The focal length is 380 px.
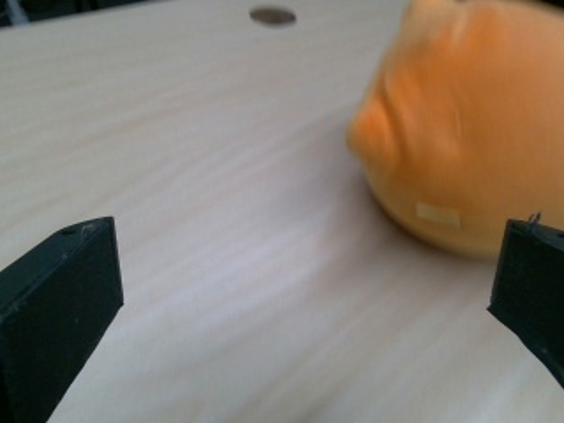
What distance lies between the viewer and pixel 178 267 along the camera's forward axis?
19.2 centimetres

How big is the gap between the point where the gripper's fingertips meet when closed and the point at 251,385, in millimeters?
82

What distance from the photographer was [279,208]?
8.80 inches

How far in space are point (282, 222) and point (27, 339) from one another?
16.3 cm

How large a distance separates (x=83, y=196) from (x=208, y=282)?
0.305ft

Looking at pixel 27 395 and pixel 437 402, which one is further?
pixel 437 402

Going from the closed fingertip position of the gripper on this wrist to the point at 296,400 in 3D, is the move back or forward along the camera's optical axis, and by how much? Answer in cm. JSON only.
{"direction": "forward", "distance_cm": 4.3}

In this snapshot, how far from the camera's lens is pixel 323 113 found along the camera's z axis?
0.29 meters

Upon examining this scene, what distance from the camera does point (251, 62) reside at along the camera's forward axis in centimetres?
33.2

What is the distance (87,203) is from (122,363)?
0.10 metres

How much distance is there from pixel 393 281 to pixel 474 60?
0.11 m

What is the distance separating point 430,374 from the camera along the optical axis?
0.17m

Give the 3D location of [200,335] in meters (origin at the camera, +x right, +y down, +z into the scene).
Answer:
(-0.037, 0.056, 0.170)

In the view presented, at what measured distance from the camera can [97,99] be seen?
0.903 ft

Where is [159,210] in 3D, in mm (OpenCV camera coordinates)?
(-69, -1, 214)

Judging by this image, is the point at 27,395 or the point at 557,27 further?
the point at 557,27

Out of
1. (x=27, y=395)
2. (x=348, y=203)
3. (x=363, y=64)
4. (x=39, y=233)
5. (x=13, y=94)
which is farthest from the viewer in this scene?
(x=363, y=64)

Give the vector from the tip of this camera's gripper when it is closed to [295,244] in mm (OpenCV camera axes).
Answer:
(1, 10, 95)

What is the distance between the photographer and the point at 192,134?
26.0cm

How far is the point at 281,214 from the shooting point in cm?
22.2

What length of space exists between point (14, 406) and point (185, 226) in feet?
0.50

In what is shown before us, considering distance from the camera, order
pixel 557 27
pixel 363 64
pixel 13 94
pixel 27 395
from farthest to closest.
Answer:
1. pixel 363 64
2. pixel 13 94
3. pixel 557 27
4. pixel 27 395

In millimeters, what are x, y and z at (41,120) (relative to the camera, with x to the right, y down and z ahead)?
(-164, -62, 255)

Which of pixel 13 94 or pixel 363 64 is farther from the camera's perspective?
pixel 363 64

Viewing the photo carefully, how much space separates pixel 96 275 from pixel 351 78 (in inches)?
11.70

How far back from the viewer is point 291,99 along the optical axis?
299mm

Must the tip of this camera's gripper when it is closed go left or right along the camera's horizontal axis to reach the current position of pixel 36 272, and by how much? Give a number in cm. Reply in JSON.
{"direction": "left", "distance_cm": 5.0}
